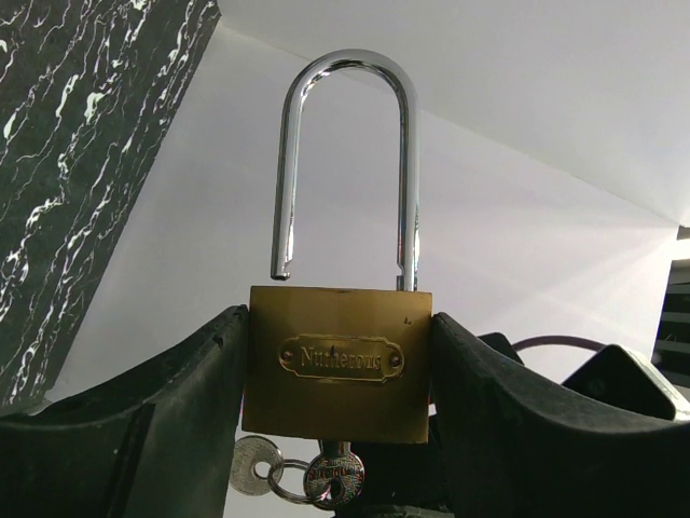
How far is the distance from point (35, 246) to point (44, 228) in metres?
0.025

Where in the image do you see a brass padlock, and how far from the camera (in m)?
[339, 362], 0.136 m

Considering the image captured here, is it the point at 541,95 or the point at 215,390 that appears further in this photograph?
the point at 541,95

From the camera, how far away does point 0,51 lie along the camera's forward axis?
40.8cm

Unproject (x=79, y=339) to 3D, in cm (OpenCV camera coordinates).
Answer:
(-45.4, 13.7, 78.9)

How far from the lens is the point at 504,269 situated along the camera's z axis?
847mm

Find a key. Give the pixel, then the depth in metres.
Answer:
(333,475), 0.140 metres

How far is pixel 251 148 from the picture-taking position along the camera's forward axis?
0.856m

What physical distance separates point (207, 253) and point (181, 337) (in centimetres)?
15.3

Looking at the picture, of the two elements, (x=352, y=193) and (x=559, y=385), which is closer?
(x=559, y=385)

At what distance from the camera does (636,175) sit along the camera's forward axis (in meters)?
0.820

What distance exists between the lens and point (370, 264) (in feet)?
2.786

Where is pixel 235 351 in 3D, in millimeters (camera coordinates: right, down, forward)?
(-28, 24, 121)

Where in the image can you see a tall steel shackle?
[347,57]

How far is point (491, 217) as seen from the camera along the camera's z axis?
0.862 meters

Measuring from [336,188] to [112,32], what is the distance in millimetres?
429

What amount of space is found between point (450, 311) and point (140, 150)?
0.584 metres

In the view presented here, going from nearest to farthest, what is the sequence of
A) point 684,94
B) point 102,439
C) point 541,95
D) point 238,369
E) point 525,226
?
1. point 102,439
2. point 238,369
3. point 684,94
4. point 541,95
5. point 525,226

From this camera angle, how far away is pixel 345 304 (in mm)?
136

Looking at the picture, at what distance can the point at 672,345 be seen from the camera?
2.397 m
